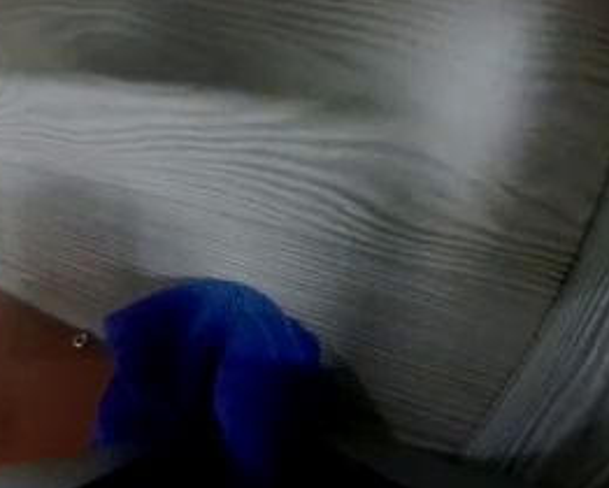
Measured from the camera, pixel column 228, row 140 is 106 millimeters away.
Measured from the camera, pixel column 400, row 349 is 114 millimeters away.
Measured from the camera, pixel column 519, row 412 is 107 millimeters away.
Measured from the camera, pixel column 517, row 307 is 100 millimeters away.
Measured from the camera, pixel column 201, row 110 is 105 millimeters away.
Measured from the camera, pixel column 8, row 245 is 147 millimeters away.
